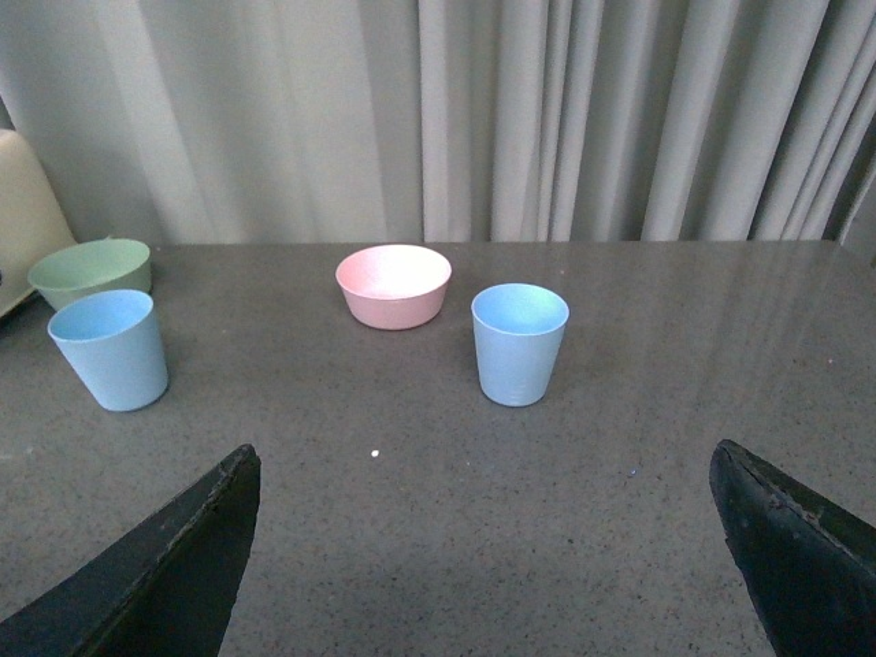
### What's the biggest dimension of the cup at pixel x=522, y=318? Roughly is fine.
10 cm

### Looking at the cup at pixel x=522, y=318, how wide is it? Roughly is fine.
7 cm

